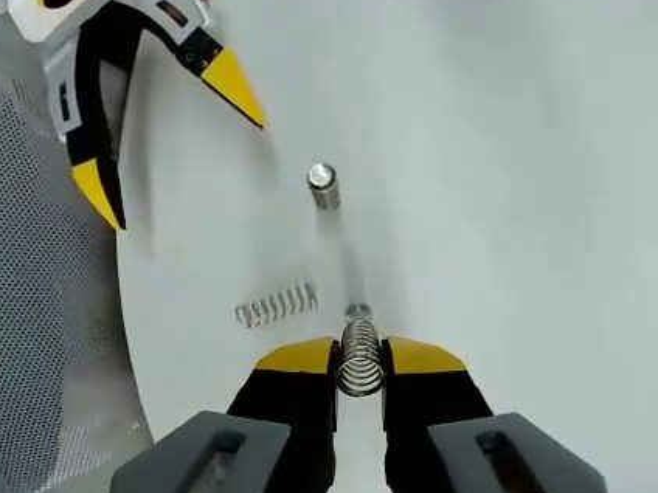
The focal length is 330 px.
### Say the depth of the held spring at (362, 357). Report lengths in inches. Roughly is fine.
5 in

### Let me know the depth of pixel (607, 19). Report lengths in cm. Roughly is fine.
21 cm

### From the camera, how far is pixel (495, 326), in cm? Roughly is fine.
20 cm

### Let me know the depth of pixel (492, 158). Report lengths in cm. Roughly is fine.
21 cm

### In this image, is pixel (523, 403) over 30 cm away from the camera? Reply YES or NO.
NO

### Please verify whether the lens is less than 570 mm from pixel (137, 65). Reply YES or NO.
YES

